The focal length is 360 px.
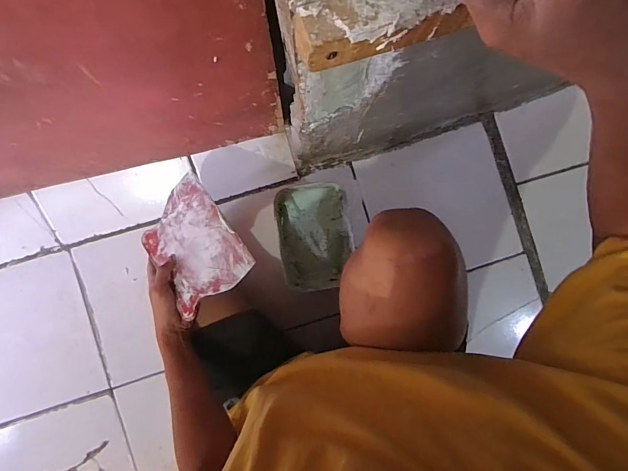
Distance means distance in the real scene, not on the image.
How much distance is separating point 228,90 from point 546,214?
0.657 m

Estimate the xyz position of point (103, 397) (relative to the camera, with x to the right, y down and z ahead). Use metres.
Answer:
(-0.421, 0.325, 0.728)

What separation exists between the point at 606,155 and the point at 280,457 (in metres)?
0.331

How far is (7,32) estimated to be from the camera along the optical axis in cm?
28.8

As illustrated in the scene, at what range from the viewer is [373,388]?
1.080 ft

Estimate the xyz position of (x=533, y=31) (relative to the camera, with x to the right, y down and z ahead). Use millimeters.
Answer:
(109, -101, 180)

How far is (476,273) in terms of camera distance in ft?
2.595

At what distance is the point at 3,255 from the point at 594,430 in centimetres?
94.0

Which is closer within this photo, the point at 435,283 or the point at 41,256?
the point at 435,283

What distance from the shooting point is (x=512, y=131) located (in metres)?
0.757

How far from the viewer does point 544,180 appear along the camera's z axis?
0.727 m

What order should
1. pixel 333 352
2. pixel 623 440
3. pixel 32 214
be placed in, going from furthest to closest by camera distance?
pixel 32 214, pixel 333 352, pixel 623 440

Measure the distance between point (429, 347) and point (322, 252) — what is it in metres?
0.363

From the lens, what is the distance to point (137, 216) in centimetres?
73.0

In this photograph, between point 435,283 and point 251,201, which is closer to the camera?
point 435,283

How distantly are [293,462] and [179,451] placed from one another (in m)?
0.263

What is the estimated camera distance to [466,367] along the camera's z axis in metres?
0.324

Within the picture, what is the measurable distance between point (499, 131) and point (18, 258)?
102.7 cm

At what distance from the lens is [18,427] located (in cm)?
73.2

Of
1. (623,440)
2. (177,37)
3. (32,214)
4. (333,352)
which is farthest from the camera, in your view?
(32,214)

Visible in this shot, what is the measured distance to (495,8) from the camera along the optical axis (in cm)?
18.0

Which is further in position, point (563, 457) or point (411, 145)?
point (411, 145)

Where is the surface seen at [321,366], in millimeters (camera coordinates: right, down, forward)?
(8, 141, 392)
